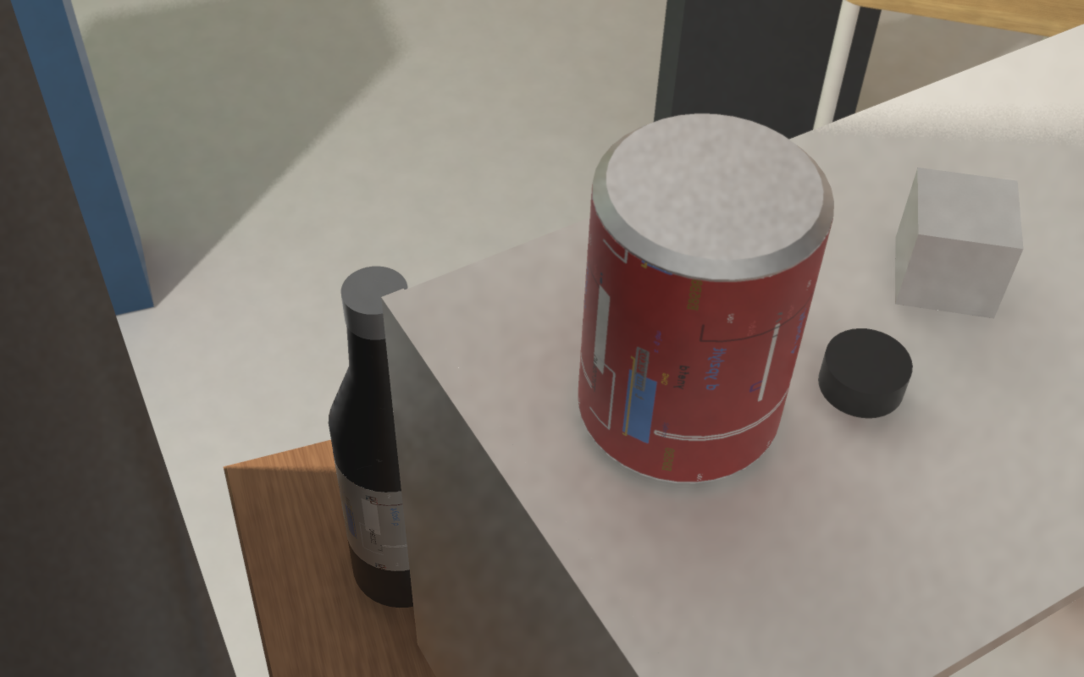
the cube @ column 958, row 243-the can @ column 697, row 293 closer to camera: the can
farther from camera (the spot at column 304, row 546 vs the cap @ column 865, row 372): the spot at column 304, row 546
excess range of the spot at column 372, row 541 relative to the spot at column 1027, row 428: 8.4 inches
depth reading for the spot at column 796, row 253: 14.9 inches
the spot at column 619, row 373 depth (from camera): 16.6 inches
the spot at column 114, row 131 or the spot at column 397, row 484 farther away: the spot at column 114, row 131
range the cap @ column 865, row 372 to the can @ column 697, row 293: 4.7 inches
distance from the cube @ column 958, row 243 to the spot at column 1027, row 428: 2.9 inches
